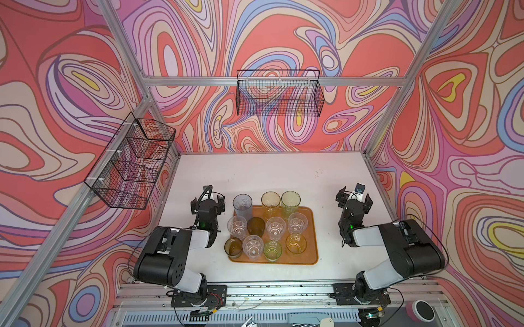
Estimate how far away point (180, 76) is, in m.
0.907
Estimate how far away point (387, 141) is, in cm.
108.6
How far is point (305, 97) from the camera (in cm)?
101.8
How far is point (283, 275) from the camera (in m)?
0.805
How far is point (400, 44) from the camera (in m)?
0.821
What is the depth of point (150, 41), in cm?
80.0
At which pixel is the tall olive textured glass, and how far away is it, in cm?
(256, 225), 85.3 cm
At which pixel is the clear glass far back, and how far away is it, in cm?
(297, 222), 91.6 cm
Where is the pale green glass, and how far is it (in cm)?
(273, 251), 85.5 cm
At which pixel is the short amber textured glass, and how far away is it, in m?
(233, 246), 0.855 m
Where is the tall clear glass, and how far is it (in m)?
(276, 227), 0.914 m
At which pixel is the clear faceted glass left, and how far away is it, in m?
(237, 226), 0.913 m
